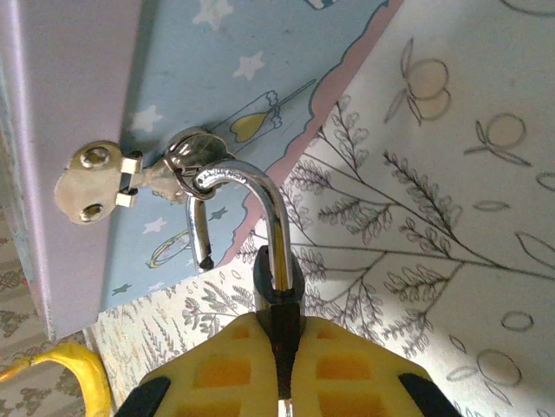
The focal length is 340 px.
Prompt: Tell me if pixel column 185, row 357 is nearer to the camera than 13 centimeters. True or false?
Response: true

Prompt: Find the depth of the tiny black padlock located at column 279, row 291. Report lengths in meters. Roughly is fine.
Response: 0.08 meters

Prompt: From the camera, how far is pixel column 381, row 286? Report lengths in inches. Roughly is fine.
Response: 4 inches

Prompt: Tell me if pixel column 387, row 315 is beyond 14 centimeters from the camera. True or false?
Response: false

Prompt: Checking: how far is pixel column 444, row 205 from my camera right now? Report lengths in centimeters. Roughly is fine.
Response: 8 centimeters

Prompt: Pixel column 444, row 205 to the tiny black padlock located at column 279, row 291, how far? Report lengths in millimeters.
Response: 45 millimeters

